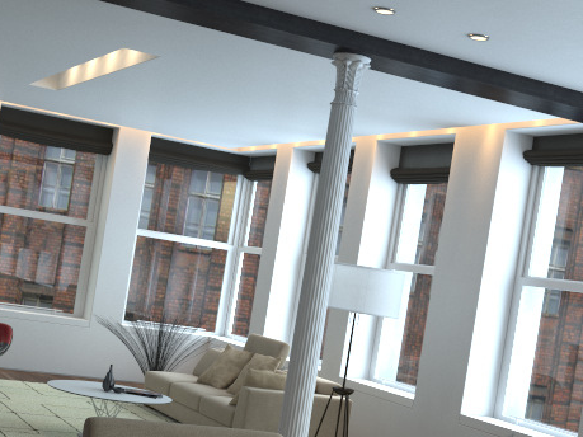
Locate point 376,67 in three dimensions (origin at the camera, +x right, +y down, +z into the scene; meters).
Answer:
(0.52, -0.91, 6.96)

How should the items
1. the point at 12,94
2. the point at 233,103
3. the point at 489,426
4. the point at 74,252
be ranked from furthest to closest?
the point at 74,252 → the point at 12,94 → the point at 233,103 → the point at 489,426

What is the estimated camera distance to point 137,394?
9.08 m

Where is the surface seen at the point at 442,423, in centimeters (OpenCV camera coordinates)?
(125, 170, 926)

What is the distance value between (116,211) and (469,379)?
5.71 metres

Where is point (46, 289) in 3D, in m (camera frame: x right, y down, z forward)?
(-2.93, 0.84, 13.36)

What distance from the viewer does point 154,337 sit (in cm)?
1362

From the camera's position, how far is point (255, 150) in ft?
44.6

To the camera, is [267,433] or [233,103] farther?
[233,103]

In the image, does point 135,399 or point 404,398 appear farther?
point 404,398

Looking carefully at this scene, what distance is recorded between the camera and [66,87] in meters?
10.7

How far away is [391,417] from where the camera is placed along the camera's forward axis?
995 centimetres

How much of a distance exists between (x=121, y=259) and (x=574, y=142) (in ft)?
20.7

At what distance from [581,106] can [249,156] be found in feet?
24.7

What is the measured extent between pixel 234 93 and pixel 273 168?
4.30 metres

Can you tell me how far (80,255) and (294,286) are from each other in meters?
2.72

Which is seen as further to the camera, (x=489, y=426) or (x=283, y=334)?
(x=283, y=334)

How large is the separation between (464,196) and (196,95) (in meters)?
2.49

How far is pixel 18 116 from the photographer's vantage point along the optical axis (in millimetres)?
13107

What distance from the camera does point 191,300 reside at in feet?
46.5

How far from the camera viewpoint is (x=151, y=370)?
484 inches

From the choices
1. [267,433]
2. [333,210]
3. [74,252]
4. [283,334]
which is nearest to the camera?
[267,433]

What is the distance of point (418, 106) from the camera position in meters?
8.71
